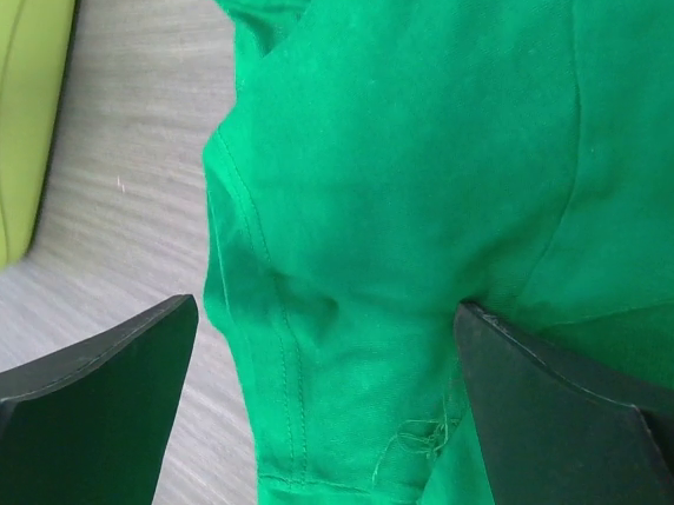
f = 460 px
What is the depth value of the point at (x=162, y=478) (millimeters)? A rough figure will do. Answer: 268 millimetres
I want to know how far the point at (x=207, y=340) is from the camera. [millimeters] A rough figure will do. Answer: 232 millimetres
How far is the point at (x=425, y=345) from where the picture was taken (millimeters)? A rough figure will do. Answer: 150 millimetres
In terms of depth, which comes first from the camera: the point at (x=125, y=93) or the point at (x=303, y=497)? Answer: the point at (x=303, y=497)
